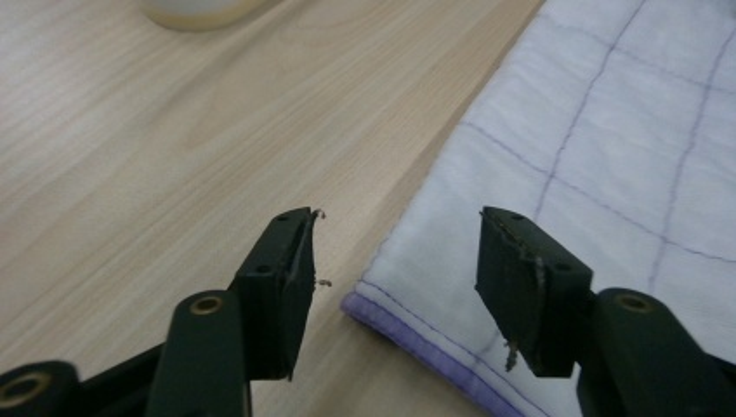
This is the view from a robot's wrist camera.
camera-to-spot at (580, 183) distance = 15.3 cm
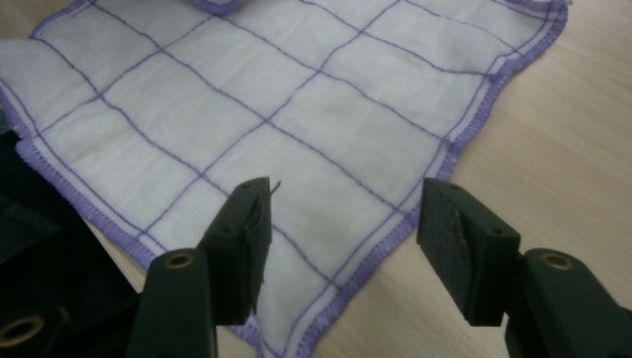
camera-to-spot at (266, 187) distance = 9.6 cm
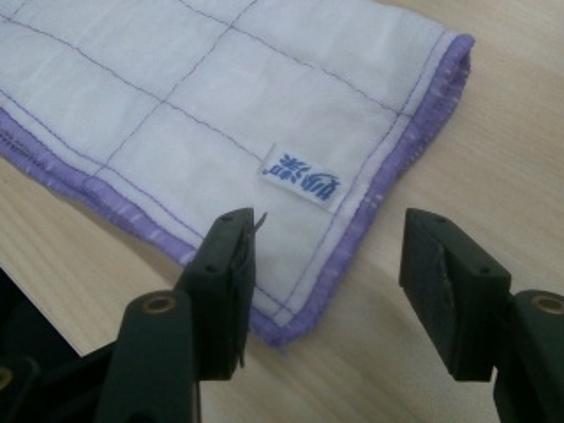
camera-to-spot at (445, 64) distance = 15.0 cm
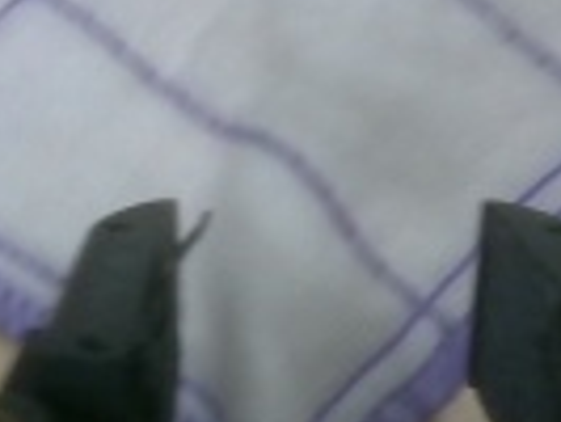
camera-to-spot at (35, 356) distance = 7.5 cm
